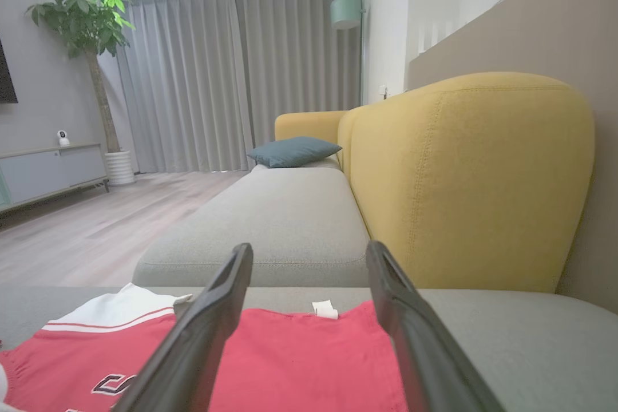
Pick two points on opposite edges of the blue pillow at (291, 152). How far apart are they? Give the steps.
Real span ≈ 50.5 cm
Edge pixels: (255, 160), (335, 144)
Span in the image = √((335 - 255)² + (160 - 144)²) = 82 px
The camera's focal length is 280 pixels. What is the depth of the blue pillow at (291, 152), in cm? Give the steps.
Depth = focal length · real span / span in the image = 280 · 50.5 / 82 = 172.4 cm
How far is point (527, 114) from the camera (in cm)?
41.4
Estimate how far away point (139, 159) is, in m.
3.840
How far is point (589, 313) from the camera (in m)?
0.364
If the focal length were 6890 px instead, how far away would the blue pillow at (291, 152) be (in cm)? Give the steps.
Depth = focal length · real span / span in the image = 6890 · 50.5 / 82 = 4243.2 cm
